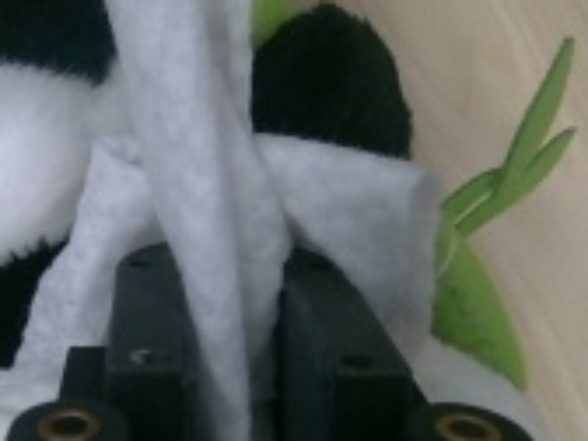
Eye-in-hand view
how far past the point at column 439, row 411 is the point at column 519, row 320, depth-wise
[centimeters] 16.8
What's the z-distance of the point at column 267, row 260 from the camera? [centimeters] 9.2
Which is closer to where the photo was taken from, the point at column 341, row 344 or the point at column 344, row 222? point at column 341, row 344
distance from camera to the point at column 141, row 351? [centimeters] 7.4
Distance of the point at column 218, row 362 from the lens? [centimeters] 8.5
